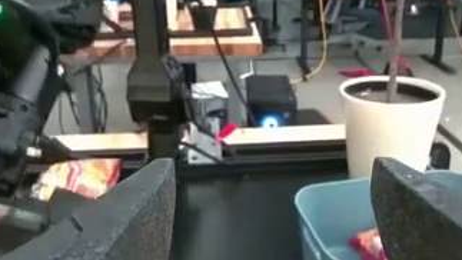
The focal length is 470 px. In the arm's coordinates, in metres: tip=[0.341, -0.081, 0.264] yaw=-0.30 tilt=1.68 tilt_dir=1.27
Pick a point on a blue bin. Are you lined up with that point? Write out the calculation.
Blue bin: pixel (333, 206)
Spot straight below the gripper: below the picture
Error right in the picture ≈ 0.093 m
Error up in the picture ≈ 0.353 m
Picture right, in the arm's axes = (cos(yaw), sin(yaw)) = (cos(-0.30), sin(-0.30)) = (0.955, -0.296)
Picture up, in the arm's axes = (-sin(yaw), cos(yaw)) = (0.296, 0.955)
Move = error right · picture right + error up · picture up = 0.093 · (0.955, -0.296) + 0.353 · (0.296, 0.955) = (0.193, 0.310) m
Target = tip + move = (0.341, -0.081) + (0.193, 0.310) = (0.534, 0.229) m
Distance to move = √(0.193² + 0.310²) = 0.365 m
Lined up (within 0.02 m)? 0.365 ≥ 0.02, so no
